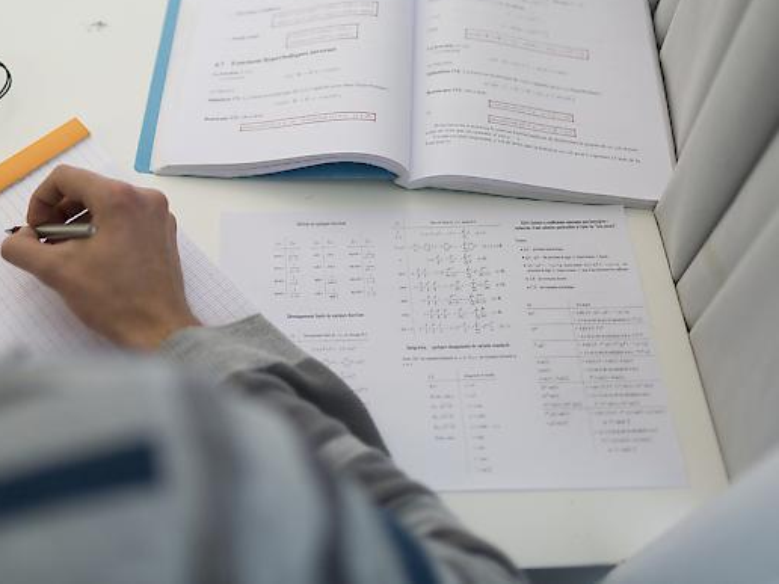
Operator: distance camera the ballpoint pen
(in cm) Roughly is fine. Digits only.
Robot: 87
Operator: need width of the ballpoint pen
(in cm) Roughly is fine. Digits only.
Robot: 1
